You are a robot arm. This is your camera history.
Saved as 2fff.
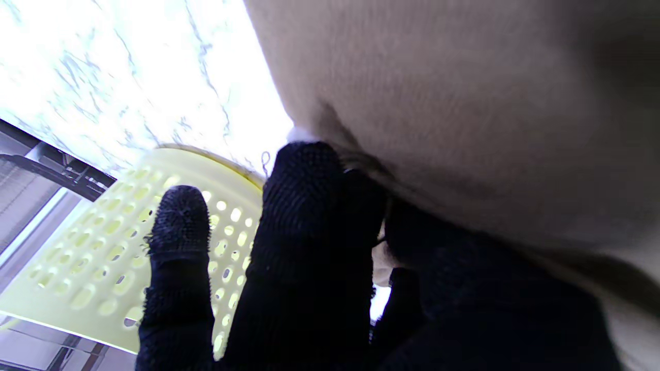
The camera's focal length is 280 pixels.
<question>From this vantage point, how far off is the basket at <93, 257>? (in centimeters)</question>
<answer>21</answer>
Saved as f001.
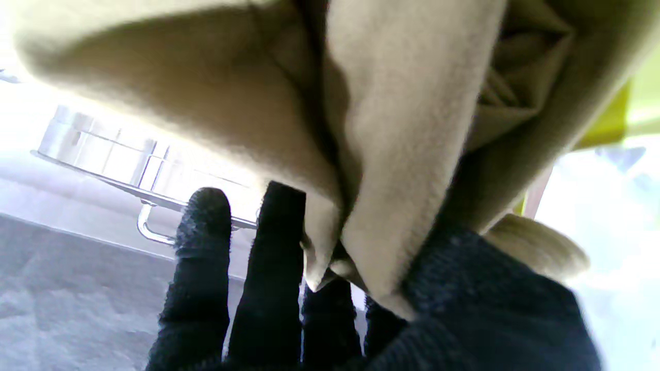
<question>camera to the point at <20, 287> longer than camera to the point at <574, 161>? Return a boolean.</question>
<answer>false</answer>
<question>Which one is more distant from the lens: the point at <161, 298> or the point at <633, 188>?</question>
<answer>point at <633, 188></answer>
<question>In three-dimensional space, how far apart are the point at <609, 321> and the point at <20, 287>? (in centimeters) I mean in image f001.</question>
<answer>85</answer>
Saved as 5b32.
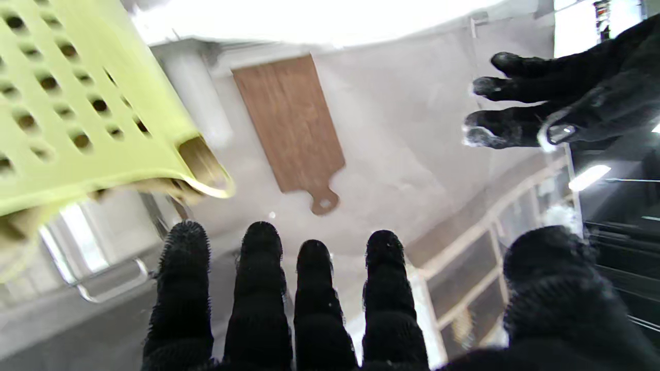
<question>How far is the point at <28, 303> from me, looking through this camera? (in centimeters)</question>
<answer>38</answer>
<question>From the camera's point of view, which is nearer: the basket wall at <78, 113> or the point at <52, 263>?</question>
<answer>basket wall at <78, 113></answer>
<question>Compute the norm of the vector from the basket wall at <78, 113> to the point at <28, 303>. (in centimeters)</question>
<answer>41</answer>
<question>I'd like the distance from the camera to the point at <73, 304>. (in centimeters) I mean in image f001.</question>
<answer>27</answer>
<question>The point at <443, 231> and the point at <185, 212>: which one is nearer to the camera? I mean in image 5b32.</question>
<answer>point at <185, 212></answer>
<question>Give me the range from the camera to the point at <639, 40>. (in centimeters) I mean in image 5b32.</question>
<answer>21</answer>
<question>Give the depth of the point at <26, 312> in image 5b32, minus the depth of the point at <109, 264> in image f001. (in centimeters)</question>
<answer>10</answer>
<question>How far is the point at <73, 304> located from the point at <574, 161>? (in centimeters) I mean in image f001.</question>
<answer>67</answer>
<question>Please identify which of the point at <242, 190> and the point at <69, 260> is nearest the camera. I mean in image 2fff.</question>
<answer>point at <69, 260></answer>
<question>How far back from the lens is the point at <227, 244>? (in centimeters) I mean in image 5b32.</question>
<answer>48</answer>
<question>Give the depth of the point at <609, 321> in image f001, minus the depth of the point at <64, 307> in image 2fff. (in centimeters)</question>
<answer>32</answer>
